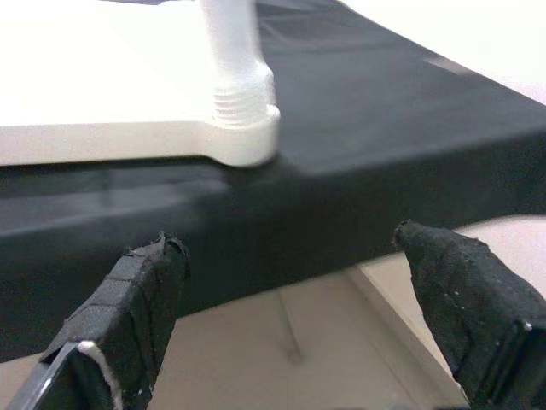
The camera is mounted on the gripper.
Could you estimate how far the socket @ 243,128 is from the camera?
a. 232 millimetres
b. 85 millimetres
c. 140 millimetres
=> a.
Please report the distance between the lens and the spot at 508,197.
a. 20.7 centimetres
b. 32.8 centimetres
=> b.
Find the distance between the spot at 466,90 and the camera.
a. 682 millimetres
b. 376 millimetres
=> b.
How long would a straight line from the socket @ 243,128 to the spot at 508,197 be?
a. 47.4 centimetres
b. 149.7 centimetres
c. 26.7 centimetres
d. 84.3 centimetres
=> c.
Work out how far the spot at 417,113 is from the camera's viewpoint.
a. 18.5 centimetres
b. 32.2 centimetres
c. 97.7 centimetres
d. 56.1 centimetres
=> b.
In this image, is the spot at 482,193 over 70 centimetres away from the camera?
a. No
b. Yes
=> a.
